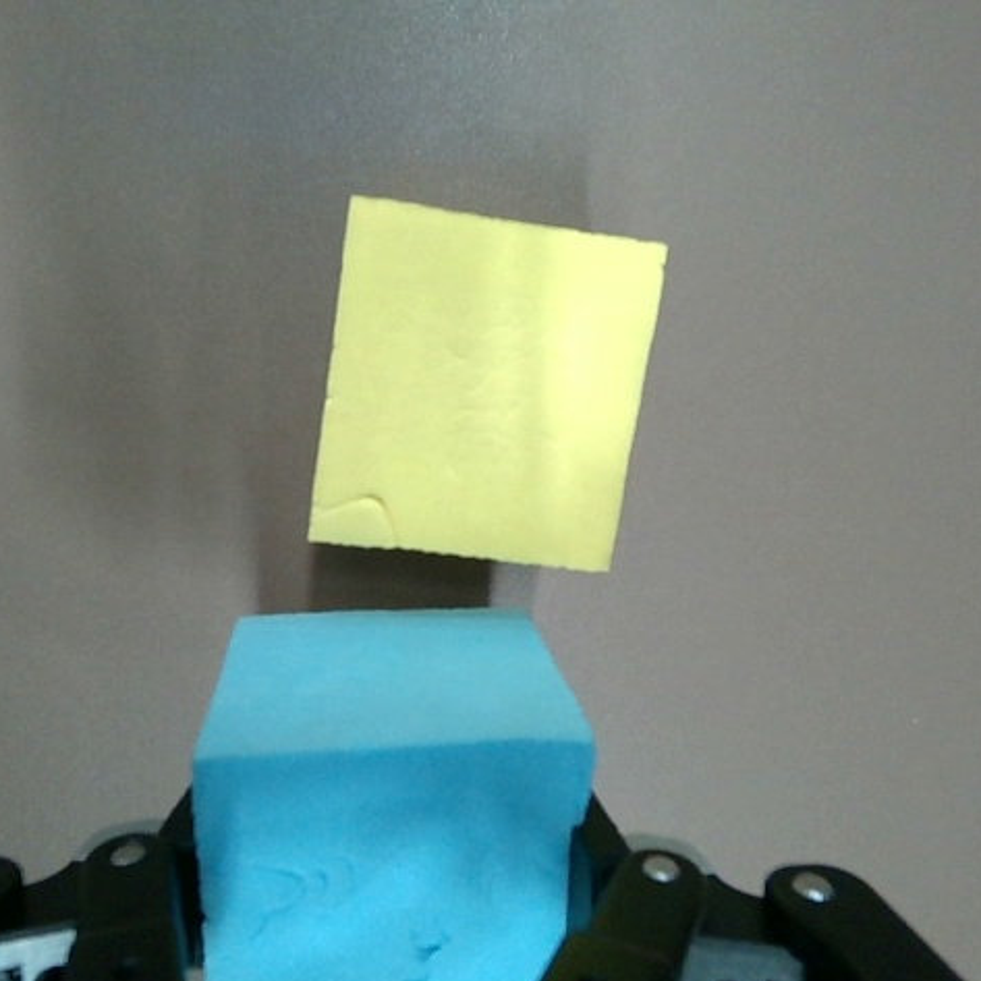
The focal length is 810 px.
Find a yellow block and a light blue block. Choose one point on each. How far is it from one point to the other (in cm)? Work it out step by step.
Yellow block: at (490, 353), depth ~ 15.0 cm
Light blue block: at (393, 766), depth ~ 11.6 cm
Difference in the image plane ~ 6.8 cm
Depth difference = 15.0 - 11.6 = 3.4 cm
Distance = sqrt(difference in the image plane**2 + depth difference**2) = sqrt(6.8**2 + 3.4**2) = 7.6 cm
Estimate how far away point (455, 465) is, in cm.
15.3
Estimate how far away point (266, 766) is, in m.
0.113
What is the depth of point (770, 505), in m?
0.222
